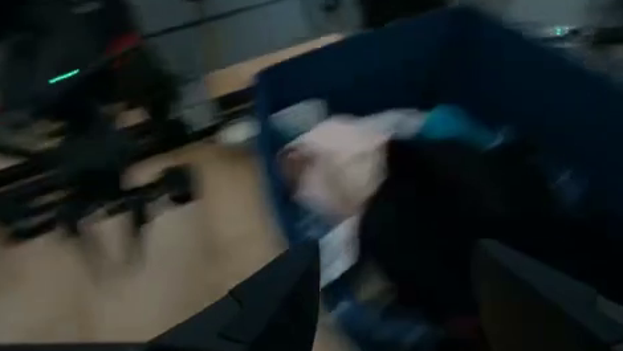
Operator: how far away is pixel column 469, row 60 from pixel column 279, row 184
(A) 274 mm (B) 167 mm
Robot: (A) 274 mm
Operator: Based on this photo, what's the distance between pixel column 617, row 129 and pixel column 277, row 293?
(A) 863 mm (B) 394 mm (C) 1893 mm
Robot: (B) 394 mm
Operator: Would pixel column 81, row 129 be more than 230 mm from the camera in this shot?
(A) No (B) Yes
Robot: (B) Yes
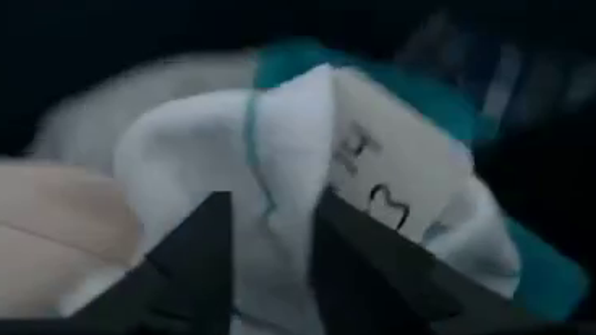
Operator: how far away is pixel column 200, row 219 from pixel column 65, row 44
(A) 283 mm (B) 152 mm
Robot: (B) 152 mm
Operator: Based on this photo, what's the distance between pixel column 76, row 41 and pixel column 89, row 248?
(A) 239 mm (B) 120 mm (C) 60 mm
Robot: (B) 120 mm
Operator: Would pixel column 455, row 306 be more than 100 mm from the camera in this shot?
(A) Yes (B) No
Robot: (B) No
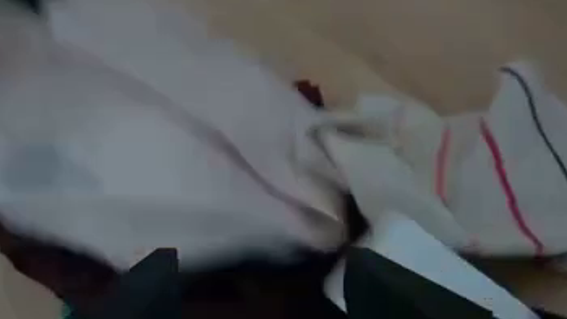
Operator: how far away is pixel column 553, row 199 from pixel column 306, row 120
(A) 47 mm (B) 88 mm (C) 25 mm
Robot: (B) 88 mm
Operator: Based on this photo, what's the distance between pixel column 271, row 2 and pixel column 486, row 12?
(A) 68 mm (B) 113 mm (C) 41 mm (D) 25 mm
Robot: (B) 113 mm
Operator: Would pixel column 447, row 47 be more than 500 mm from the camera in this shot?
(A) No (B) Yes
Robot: (A) No
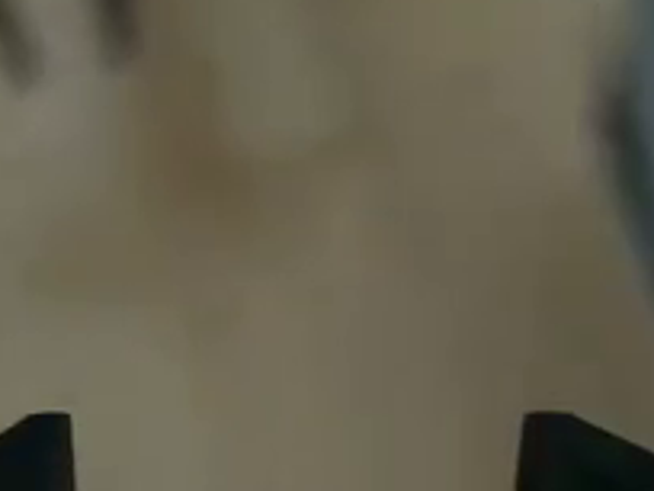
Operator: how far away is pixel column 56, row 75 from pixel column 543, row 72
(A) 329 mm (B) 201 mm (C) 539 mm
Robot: (B) 201 mm
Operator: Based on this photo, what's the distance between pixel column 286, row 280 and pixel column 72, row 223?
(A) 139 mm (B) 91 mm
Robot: (B) 91 mm
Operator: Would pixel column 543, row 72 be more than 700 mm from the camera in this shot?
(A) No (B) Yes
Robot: (A) No
